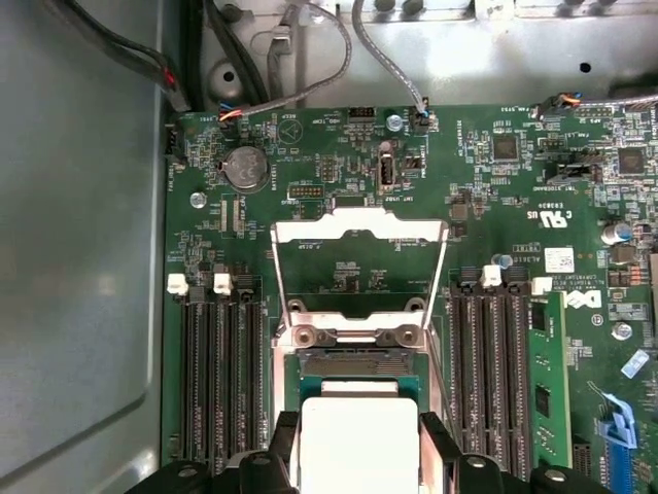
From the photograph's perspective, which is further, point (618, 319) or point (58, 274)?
point (618, 319)

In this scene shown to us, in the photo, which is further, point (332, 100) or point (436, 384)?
point (332, 100)

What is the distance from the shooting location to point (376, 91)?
0.697ft

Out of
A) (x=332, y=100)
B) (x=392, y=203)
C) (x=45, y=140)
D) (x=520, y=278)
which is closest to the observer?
(x=45, y=140)

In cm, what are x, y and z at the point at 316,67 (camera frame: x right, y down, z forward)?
(-0.7, -9.5, 21.7)

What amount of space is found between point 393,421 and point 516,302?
80 mm

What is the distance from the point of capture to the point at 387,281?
189mm

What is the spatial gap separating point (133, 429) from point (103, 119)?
12.5cm

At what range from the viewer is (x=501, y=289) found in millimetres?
177

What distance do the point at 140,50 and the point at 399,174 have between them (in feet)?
0.391

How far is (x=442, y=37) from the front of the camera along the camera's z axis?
214 millimetres

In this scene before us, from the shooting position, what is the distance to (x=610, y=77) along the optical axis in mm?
208

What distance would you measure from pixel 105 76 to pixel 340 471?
17.0cm

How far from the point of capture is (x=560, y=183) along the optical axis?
0.190 metres

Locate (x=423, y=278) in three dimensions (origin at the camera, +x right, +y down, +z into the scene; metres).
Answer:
(0.044, 0.015, 0.189)

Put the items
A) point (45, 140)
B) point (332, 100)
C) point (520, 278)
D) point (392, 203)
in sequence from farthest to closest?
point (332, 100) → point (392, 203) → point (520, 278) → point (45, 140)

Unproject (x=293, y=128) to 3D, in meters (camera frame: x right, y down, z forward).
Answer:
(-0.017, -0.058, 0.198)

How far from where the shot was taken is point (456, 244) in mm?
189

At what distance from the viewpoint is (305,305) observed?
0.624 ft

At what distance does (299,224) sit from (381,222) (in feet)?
0.092

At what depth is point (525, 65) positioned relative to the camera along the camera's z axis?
21.0 cm

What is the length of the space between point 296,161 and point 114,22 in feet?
0.299
